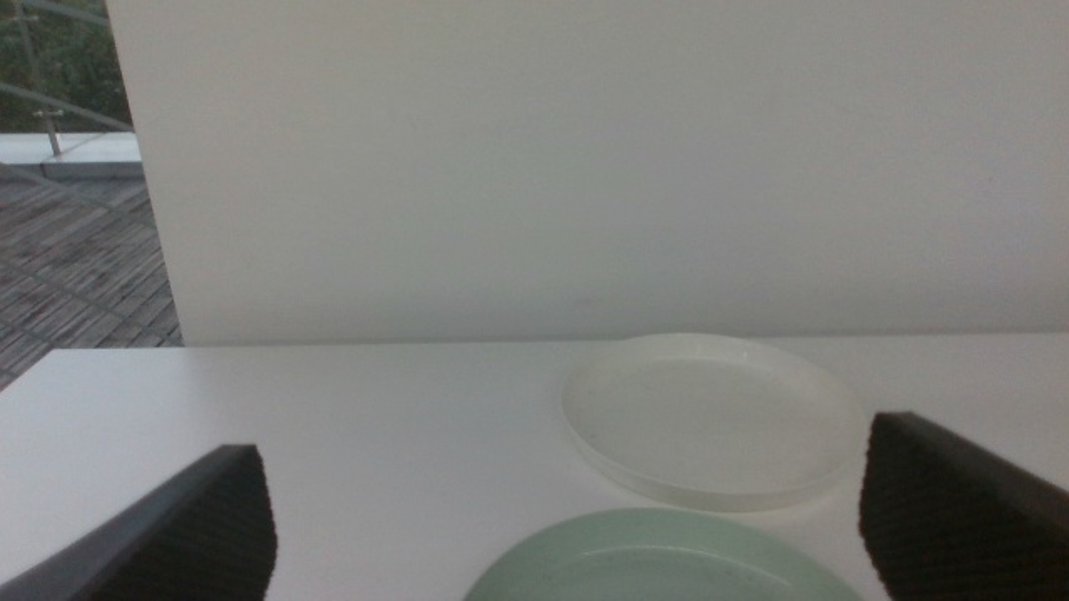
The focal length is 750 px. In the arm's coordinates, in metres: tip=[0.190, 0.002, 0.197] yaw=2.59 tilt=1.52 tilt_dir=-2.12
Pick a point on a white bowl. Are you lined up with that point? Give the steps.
White bowl: pixel (715, 416)
Spot straight below the gripper: below the image
Error right in the image ≈ 0.118 m
Error up in the image ≈ 0.320 m
Image right, in the arm's axes = (cos(yaw), sin(yaw)) = (cos(2.59), sin(2.59)) = (-0.852, 0.524)
Image up, in the arm's axes = (-sin(yaw), cos(yaw)) = (-0.524, -0.852)
Move = error right × image right + error up × image up = 0.118 × (-0.852, 0.524) + 0.320 × (-0.524, -0.852) = (-0.268, -0.211) m
New position = tip + move = (0.190, 0.002) + (-0.268, -0.211) = (-0.078, -0.209) m
Length of the move = √((-0.268)² + (-0.211)²) = 0.341 m
Lined up (within 0.02 m)? 0.341 ≥ 0.02, so no
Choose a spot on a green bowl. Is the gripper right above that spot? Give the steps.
Green bowl: pixel (670, 561)
Spot straight below the gripper: below the image
Error right in the image ≈ 0.064 m
Error up in the image ≈ 0.184 m
Image right, in the arm's axes = (cos(yaw), sin(yaw)) = (cos(2.59), sin(2.59)) = (-0.852, 0.524)
Image up, in the arm's axes = (-sin(yaw), cos(yaw)) = (-0.524, -0.852)
Move = error right × image right + error up × image up = 0.064 × (-0.852, 0.524) + 0.184 × (-0.524, -0.852) = (-0.151, -0.123) m
New position = tip + move = (0.190, 0.002) + (-0.151, -0.123) = (0.039, -0.121) m
Length of the move = √((-0.151)² + (-0.123)²) = 0.195 m
Lined up (within 0.02 m)? 0.195 ≥ 0.02, so no
